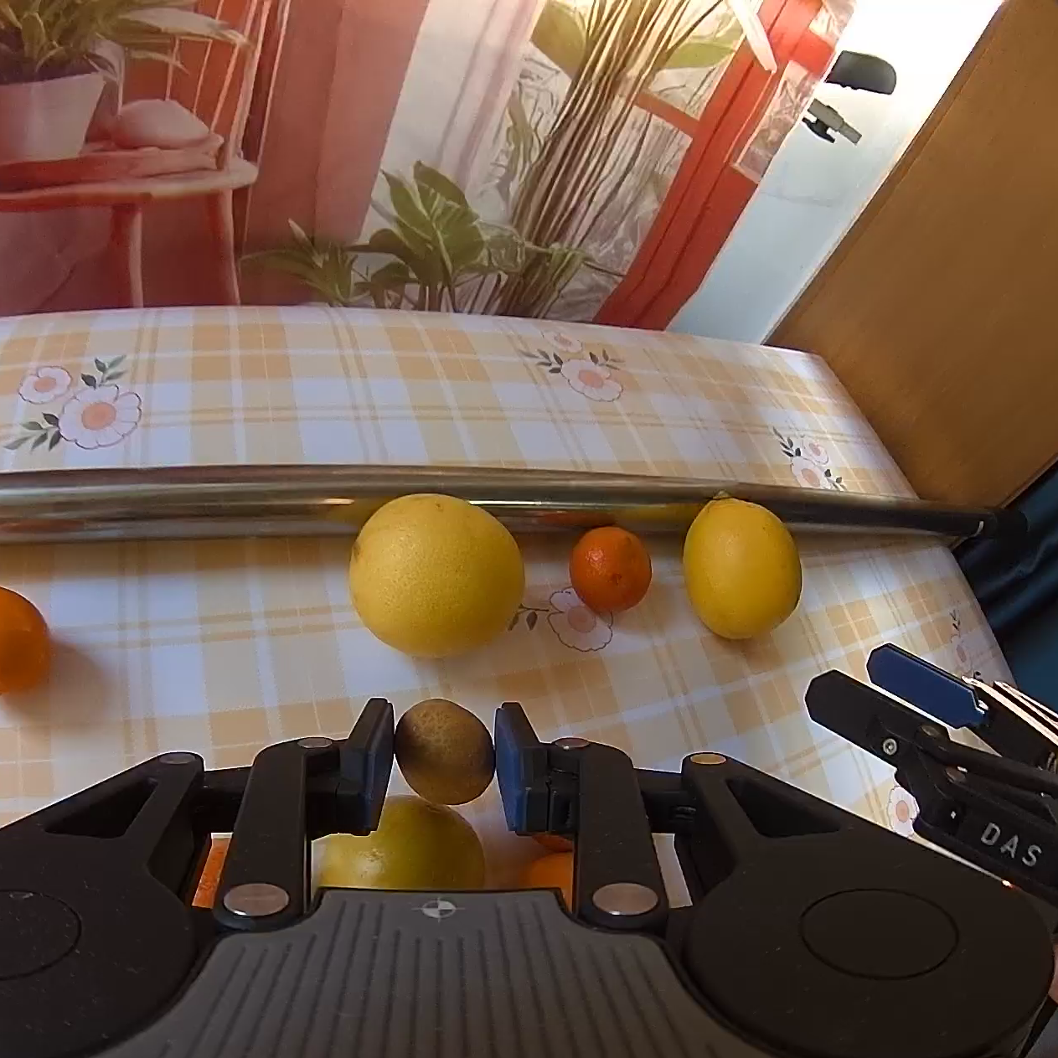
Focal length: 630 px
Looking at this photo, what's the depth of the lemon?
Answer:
24.1 cm.
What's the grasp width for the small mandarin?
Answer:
3.5 cm.
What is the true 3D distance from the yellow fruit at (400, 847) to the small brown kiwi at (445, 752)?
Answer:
3.5 cm.
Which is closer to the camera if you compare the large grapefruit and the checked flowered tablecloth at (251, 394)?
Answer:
The large grapefruit.
